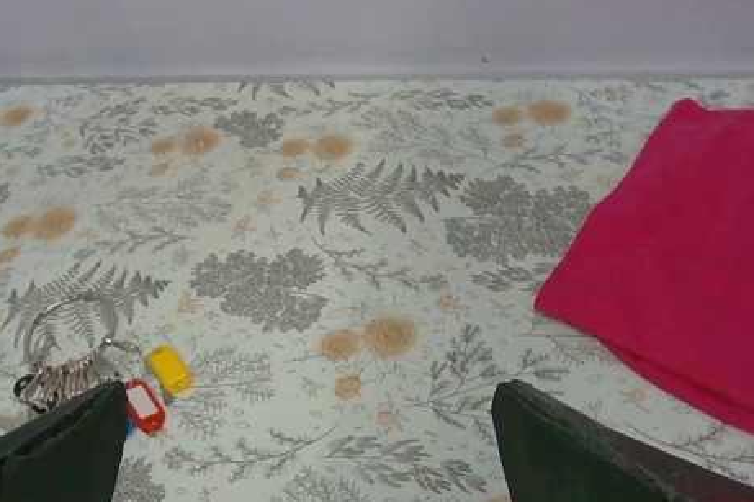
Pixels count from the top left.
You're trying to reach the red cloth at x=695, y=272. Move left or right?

right

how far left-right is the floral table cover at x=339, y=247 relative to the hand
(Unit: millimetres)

21 mm to the right

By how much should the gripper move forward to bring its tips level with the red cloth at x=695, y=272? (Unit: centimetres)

24.7 cm

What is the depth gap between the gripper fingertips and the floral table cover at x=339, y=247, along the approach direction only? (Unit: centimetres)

32.6 cm

